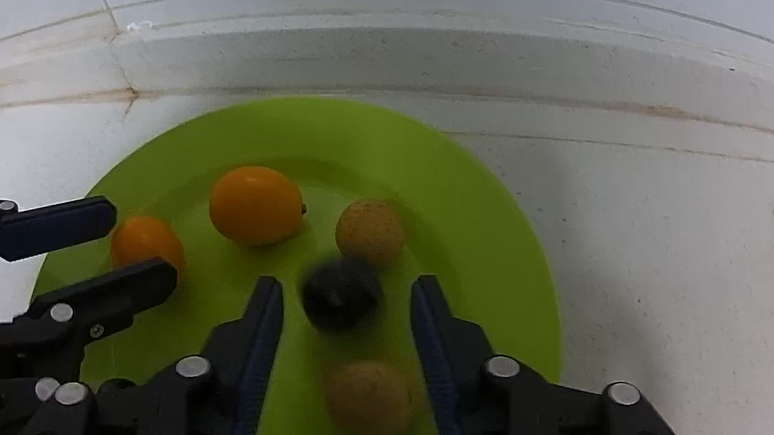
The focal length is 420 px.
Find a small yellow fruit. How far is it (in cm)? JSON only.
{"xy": [368, 227], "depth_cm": 15.2}
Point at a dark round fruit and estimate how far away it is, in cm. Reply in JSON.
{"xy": [341, 291], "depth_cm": 10.9}
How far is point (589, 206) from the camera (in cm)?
17.4
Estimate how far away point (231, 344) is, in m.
0.085
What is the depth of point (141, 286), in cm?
12.5
